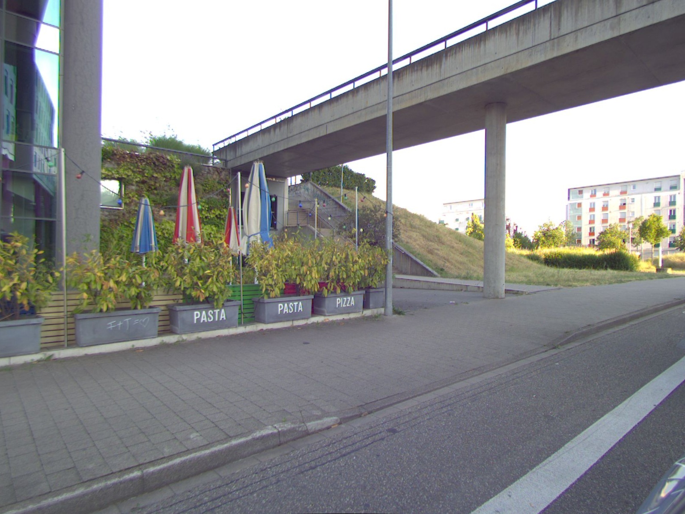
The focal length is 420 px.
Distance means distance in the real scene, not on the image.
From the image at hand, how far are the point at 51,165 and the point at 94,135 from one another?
2270 millimetres

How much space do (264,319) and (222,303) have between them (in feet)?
3.05

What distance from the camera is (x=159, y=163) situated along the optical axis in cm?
1912

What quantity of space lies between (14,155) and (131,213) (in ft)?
22.2

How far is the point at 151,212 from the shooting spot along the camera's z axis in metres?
15.9

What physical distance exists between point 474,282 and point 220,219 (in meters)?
12.6

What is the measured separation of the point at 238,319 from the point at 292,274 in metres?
1.20

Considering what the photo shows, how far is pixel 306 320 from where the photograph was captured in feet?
25.9

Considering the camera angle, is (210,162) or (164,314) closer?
(164,314)

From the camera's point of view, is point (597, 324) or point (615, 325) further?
point (615, 325)

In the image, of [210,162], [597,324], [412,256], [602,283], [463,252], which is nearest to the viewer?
[597,324]

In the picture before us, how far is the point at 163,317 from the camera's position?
6.68 m

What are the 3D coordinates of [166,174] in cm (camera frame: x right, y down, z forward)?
(-804, -363, 1950)

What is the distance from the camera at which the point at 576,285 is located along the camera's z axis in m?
16.1

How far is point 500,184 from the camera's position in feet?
40.2

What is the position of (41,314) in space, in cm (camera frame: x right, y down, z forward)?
(-389, 71, 555)

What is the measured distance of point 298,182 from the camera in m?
28.5

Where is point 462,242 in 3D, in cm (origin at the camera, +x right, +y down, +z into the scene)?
(811, -94, 2867)

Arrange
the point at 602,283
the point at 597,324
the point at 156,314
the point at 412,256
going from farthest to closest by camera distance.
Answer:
1. the point at 412,256
2. the point at 602,283
3. the point at 597,324
4. the point at 156,314

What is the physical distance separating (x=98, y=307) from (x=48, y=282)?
0.64 m

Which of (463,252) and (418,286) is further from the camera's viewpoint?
(463,252)

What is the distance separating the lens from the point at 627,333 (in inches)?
299

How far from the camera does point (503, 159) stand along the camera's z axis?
1227 cm
